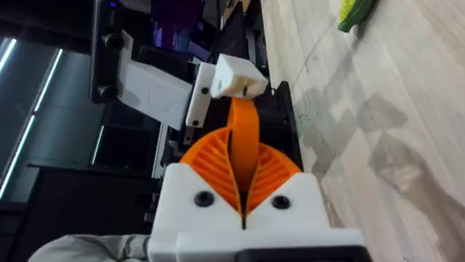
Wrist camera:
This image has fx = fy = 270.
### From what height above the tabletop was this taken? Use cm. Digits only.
21.6

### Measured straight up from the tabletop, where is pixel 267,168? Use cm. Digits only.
16.2

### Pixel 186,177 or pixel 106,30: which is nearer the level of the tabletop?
pixel 186,177

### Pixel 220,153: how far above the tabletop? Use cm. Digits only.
18.5

